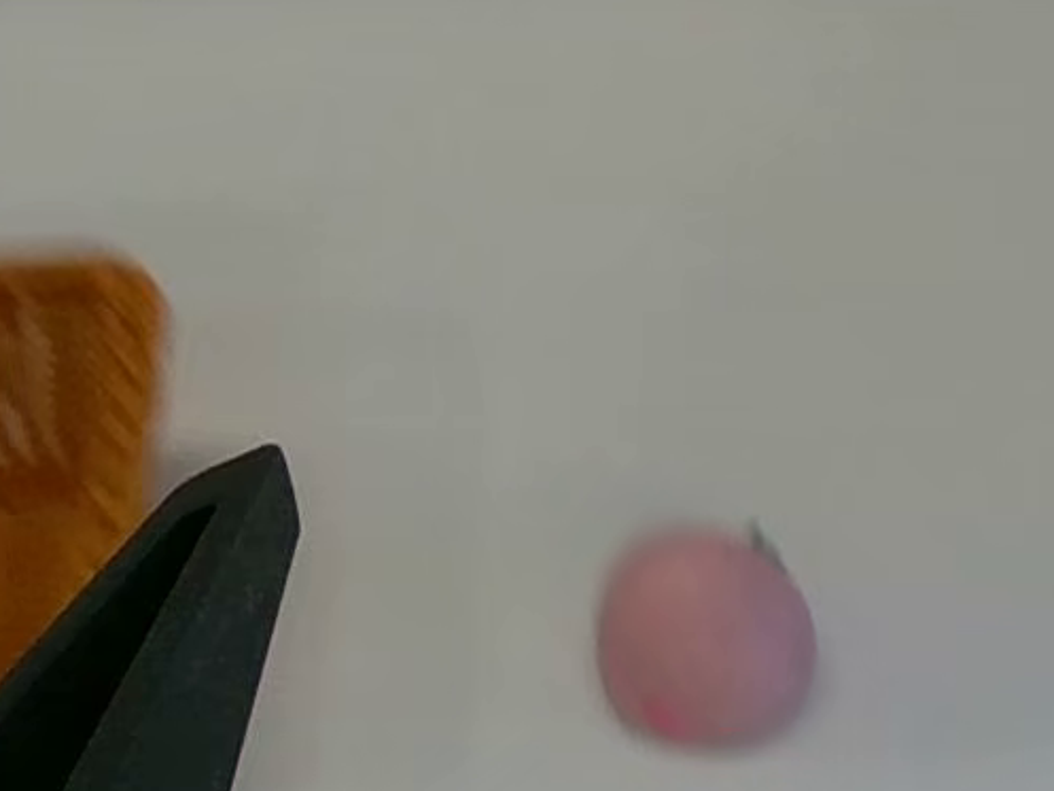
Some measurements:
What's the peach at pixel x=707, y=639's width in inches? 2.5 inches
What's the distance to the peach at pixel x=707, y=639 from the camera position in inches? 14.9 inches
